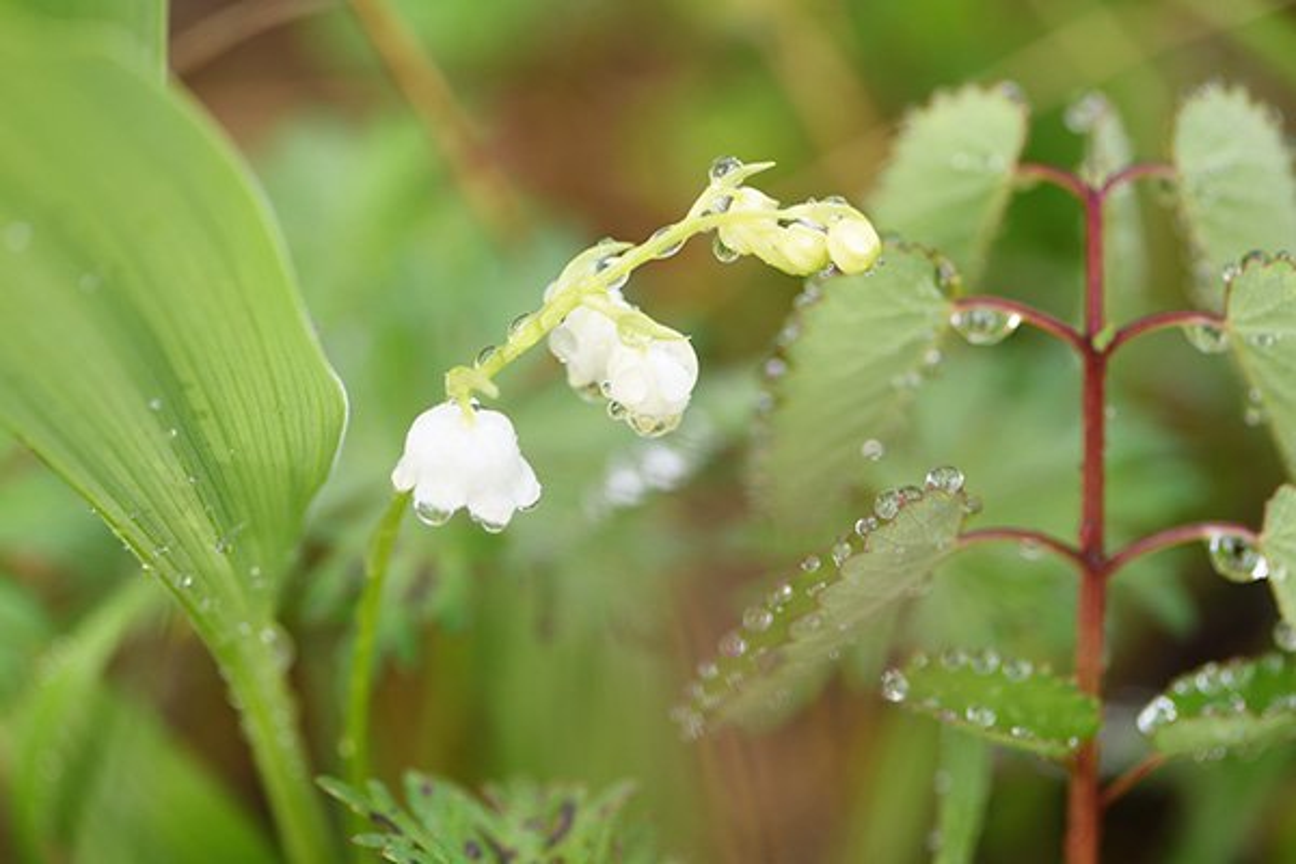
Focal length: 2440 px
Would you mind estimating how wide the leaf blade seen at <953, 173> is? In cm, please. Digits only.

1.0

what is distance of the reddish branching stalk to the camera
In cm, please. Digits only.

13.5

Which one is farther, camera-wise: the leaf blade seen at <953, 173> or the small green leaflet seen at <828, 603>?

leaf blade

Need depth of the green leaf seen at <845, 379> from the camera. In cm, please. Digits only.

13.9

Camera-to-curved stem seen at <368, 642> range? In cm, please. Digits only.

13.9

